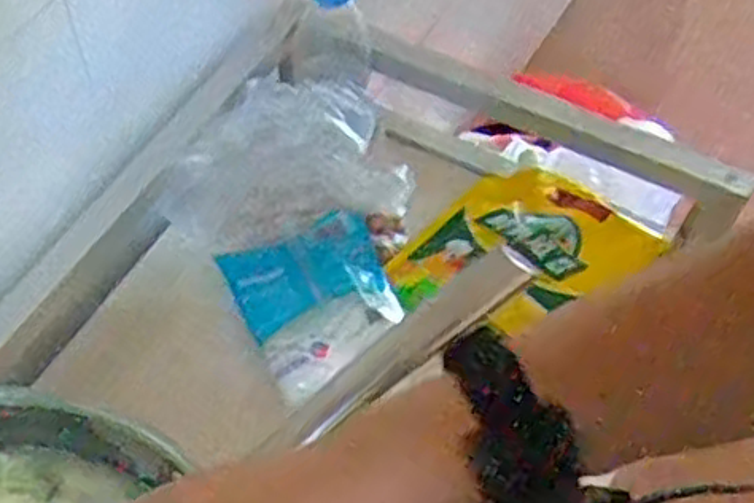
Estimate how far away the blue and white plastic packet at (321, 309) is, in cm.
67.1
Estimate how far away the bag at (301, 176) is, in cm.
68.5
